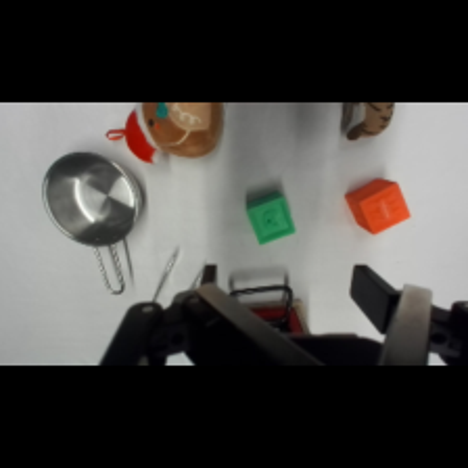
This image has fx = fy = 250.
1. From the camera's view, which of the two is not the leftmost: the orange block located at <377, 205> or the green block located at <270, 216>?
The orange block
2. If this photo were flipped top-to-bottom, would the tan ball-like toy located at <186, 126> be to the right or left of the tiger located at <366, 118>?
Left
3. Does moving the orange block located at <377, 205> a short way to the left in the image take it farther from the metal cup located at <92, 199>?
No
